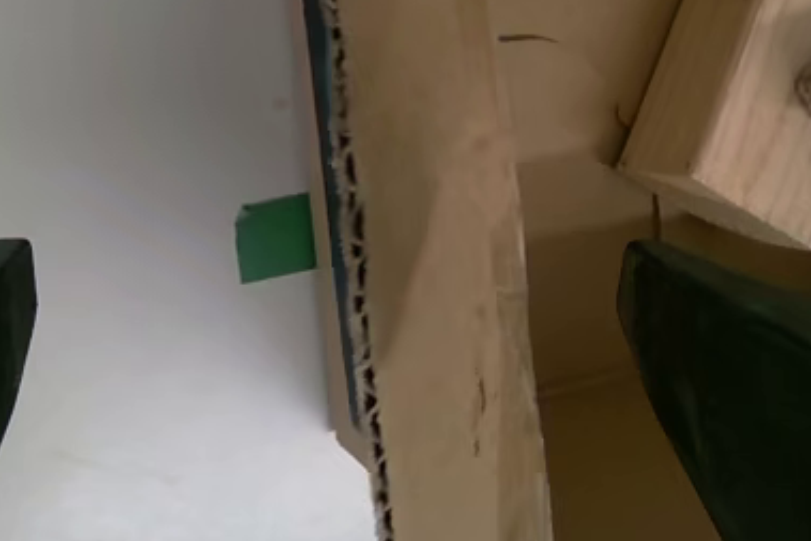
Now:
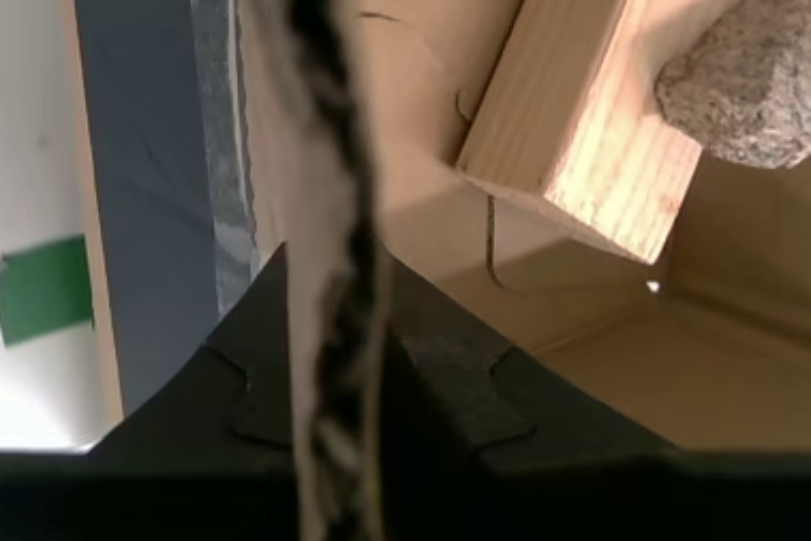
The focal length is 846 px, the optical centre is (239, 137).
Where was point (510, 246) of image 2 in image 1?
[678, 242]
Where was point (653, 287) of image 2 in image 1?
out of view
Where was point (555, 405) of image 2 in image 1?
on the gripper
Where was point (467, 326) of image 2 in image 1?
on the gripper
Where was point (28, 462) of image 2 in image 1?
on the gripper
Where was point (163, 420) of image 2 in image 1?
on the gripper
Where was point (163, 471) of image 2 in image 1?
on the gripper
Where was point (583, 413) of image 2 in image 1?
on the gripper
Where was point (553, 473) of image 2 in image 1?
on the gripper
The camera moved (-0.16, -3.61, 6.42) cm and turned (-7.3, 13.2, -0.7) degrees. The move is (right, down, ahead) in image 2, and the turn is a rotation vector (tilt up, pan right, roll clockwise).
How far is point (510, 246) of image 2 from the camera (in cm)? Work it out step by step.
Match in image 1: (678, 242)
Lens distortion: small
Corrected for the turn = (678, 242) rotated by (7.3, -13.2, 0.7) degrees = (451, 133)
Shift in y = 133 - 246 = -113 px
Pixels from centre = 133 - 137 = -4 px
Depth = (focal length · move down - pixels from centre · move ahead) / shift = (846 · (-3.61) - (-4) · 6.42) / (-113) = (-3054.06 - (-25.68)) / (-113) = -3028.38 / (-113) = 26.8 cm
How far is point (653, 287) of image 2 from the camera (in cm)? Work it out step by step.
Match in image 1: out of view, so can't triangulate
Depth by eye ≈ 31.5 cm
